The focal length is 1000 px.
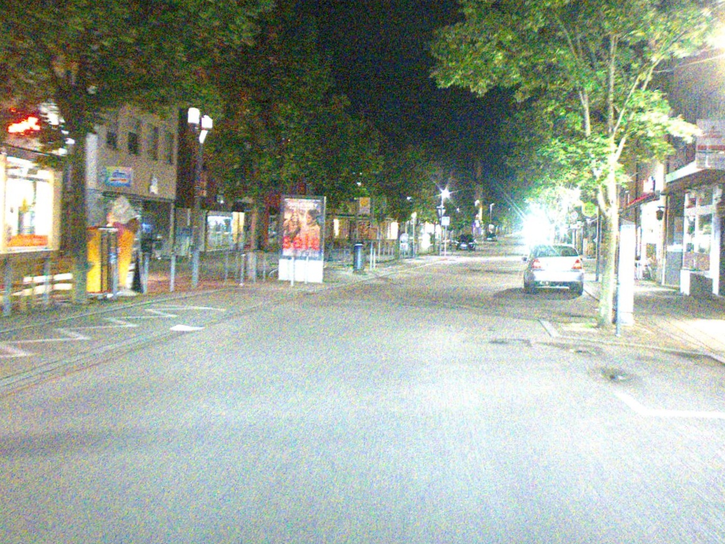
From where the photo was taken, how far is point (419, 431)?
8.03m

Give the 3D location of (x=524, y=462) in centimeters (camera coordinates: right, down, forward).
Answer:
(114, 127, 703)

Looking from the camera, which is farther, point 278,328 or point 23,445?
point 278,328

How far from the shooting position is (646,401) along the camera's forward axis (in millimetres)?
9963

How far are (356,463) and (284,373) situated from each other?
4.21 meters

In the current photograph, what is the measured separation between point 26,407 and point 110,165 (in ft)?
94.2

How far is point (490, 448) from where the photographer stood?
7.41m

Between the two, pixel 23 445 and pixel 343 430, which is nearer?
pixel 23 445

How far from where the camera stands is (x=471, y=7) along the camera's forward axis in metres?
16.0

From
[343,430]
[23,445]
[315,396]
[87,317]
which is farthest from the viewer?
[87,317]

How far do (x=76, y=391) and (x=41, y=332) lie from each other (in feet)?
17.0

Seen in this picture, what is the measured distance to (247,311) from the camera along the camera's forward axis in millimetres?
20231

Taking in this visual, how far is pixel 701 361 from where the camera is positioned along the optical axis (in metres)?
13.7

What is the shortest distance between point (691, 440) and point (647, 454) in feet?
2.58

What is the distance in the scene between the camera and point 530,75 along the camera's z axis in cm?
1887

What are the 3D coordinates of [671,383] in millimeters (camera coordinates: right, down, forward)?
(3495, 1198, 11240)

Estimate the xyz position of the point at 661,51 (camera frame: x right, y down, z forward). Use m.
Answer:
(4.92, -3.44, 16.17)

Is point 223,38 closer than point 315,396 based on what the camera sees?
No

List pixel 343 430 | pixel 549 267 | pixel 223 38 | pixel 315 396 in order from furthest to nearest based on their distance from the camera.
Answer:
1. pixel 549 267
2. pixel 223 38
3. pixel 315 396
4. pixel 343 430

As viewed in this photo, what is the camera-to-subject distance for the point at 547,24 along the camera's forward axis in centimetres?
1742

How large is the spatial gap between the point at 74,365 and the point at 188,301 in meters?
10.1

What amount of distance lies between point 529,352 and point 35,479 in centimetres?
875

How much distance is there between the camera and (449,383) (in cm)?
1074
